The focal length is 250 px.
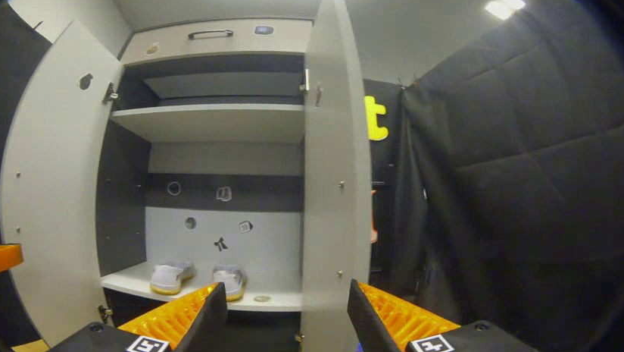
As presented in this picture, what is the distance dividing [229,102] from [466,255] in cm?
104.1

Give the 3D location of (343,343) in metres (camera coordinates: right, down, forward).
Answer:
(0.032, 0.163, 0.163)

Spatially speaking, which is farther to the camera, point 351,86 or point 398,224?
point 398,224

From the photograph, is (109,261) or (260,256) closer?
(109,261)

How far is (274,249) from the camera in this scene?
0.674m

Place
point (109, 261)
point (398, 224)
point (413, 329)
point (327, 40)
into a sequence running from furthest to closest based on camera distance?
point (398, 224)
point (109, 261)
point (327, 40)
point (413, 329)

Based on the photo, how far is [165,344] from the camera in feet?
0.184

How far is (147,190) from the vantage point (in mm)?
630

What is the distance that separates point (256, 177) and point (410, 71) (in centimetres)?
112.2

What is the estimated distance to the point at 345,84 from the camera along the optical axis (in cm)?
21.7

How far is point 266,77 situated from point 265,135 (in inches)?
7.15

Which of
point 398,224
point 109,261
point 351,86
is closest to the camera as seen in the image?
point 351,86

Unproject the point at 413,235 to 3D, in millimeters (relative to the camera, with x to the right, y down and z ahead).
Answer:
(469, 299, 1009)

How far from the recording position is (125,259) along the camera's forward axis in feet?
1.539

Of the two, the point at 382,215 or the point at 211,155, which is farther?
the point at 382,215

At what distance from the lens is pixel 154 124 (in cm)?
50.1

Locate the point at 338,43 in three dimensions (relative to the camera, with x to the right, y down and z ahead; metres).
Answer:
(0.034, -0.169, 0.236)

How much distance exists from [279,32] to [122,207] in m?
0.647

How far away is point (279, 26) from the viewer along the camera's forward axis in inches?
20.00

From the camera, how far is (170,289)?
0.383m

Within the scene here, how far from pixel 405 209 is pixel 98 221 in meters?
1.118

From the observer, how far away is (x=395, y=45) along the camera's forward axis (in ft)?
3.828

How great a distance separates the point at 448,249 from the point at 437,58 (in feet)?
3.425
